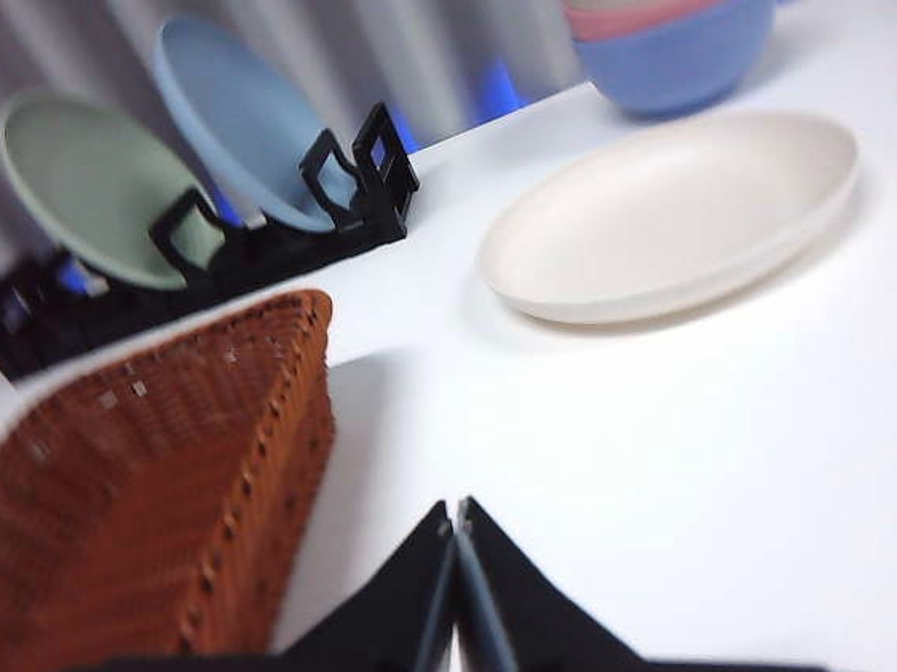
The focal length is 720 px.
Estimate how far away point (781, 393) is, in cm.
27.8
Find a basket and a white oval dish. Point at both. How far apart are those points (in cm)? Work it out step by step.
Basket: at (126, 511), depth ≈ 39.2 cm
White oval dish: at (677, 209), depth ≈ 41.7 cm
Offset across the image ≈ 35.1 cm
Depth offset = 41.7 - 39.2 = 2.5 cm
Total distance = sqrt(offset across the image^2 + depth offset^2) = sqrt(35.1^2 + 2.5^2) = 35.2 cm
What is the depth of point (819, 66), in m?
0.517
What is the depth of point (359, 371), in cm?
43.0
